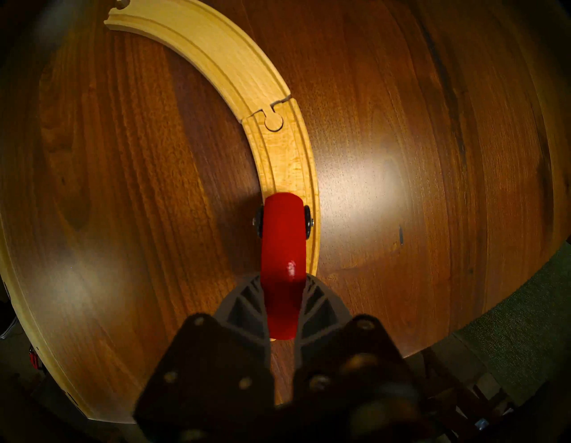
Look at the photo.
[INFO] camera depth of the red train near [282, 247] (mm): 108
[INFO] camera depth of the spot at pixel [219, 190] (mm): 156
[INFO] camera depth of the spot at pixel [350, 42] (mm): 148
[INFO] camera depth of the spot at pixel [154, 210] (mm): 153
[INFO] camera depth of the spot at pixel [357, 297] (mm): 181
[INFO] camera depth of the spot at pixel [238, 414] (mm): 43
